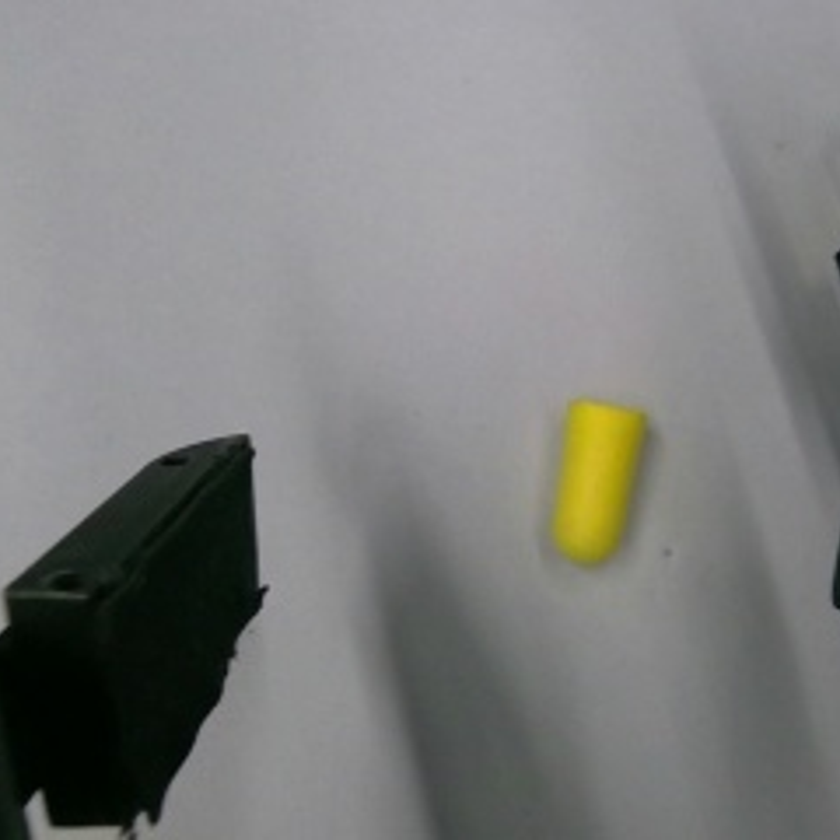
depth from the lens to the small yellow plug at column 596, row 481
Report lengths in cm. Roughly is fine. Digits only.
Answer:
11
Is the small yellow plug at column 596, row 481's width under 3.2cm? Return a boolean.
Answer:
True
